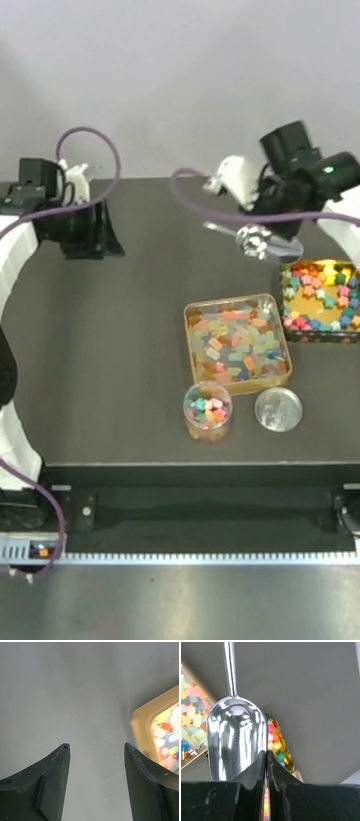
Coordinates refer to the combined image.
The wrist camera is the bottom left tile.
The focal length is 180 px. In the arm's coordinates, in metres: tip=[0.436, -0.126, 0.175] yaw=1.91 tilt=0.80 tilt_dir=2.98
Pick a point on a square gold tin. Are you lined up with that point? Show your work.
Square gold tin: at (142, 726)
Spot straight below the gripper: (54, 720)
Error right in the image ≈ 0.149 m
Error up in the image ≈ -0.020 m
Image right, in the arm's axes = (cos(yaw), sin(yaw)) = (cos(1.91), sin(1.91)) = (-0.333, 0.943)
Image up, in the arm's axes = (-sin(yaw), cos(yaw)) = (-0.943, -0.333)
Move = error right × image right + error up × image up = 0.149 × (-0.333, 0.943) + (-0.020) × (-0.943, -0.333) = (-0.031, 0.147) m
New position = tip + move = (0.436, -0.126) + (-0.031, 0.147) = (0.405, 0.021) m
Distance to move = √((-0.031)² + 0.147²) = 0.150 m
Lined up (within 0.02 m)? 0.150 ≥ 0.02, so no
